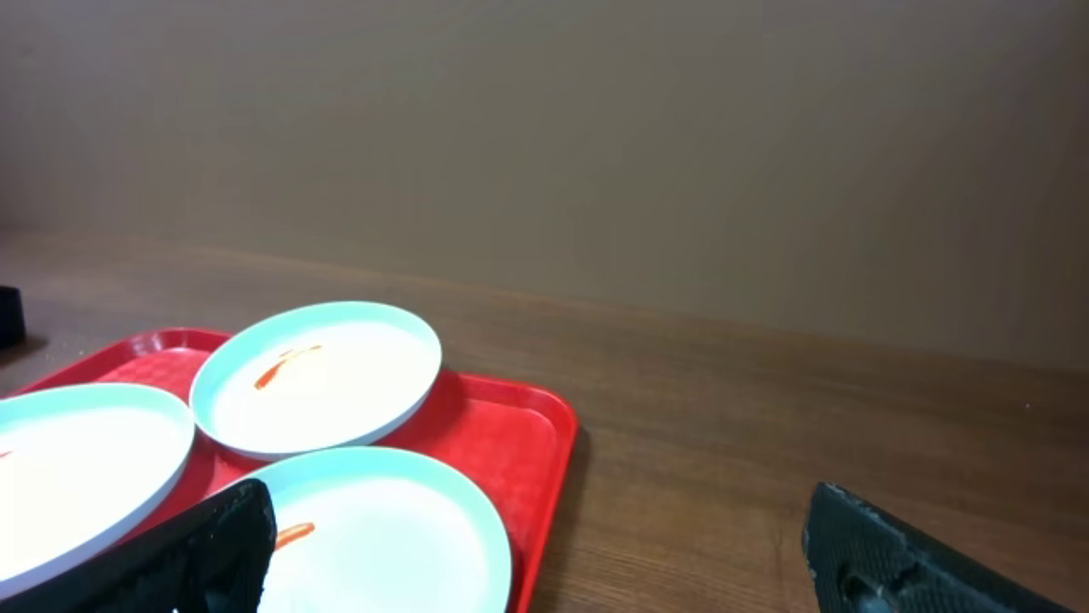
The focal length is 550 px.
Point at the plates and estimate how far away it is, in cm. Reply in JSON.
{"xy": [315, 375], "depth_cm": 44.1}
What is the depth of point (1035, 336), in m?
0.54
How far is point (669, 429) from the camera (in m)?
0.43
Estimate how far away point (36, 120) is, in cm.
72.5
